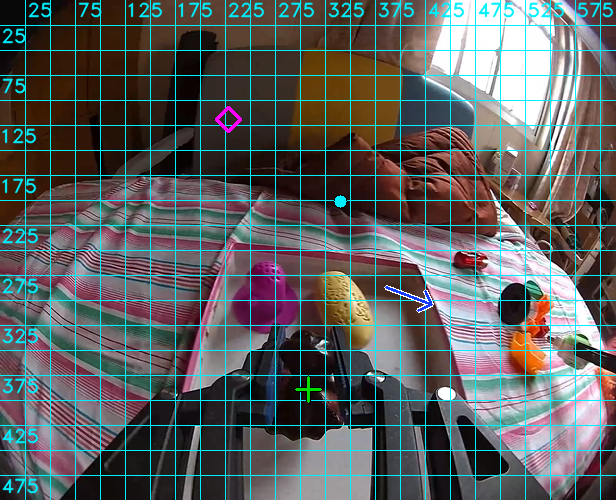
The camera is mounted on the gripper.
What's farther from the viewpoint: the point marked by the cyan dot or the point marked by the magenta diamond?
The point marked by the magenta diamond
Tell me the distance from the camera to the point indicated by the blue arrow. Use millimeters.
192 millimetres
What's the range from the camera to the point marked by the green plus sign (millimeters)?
94 millimetres
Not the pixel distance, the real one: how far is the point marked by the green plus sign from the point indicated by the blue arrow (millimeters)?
151 millimetres
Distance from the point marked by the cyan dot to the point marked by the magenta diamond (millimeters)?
671 millimetres
